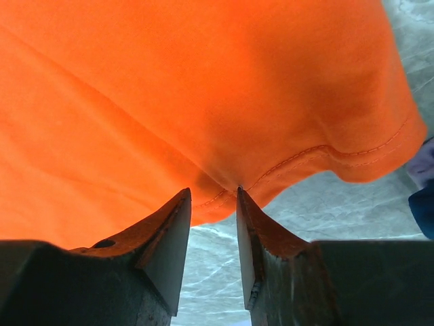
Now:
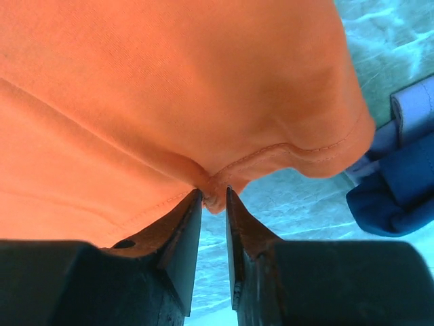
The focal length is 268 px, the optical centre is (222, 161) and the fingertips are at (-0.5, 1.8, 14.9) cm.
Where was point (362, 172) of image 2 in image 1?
[428, 173]
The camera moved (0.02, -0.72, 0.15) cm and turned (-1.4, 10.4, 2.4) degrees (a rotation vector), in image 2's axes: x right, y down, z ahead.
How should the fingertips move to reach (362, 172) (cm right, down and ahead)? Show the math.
Match in image 1: (428, 173)
Lens distortion: small
Without the rotation = (428, 173) rotated by (1.4, -10.4, -2.4) degrees = (360, 159)
Shift in y = 159 - 172 = -13 px
Pixels from centre = 159 - 161 = -2 px
Depth = (focal length * move down - pixels from centre * move ahead) / shift = (268 * (-0.72) - (-2) * 0.15) / (-13) = (-192.96 - (-0.3)) / (-13) = -192.66 / (-13) = 14.8 cm
Right of the camera = (x - centre x) * depth / focal length = (362 - 222) * 14.8 / 268 = 7.7 cm
Down from the camera = (y - centre y) * depth / focal length = (172 - 161) * 14.8 / 268 = 0.6 cm
From the fingertips = (right, down, depth) - fingertips = (7.7, 0.6, 14.8) - (-0.5, 1.8, 14.9) = (8.2, -1.2, -0.1) cm
Would closing now pinch that exact spot? no
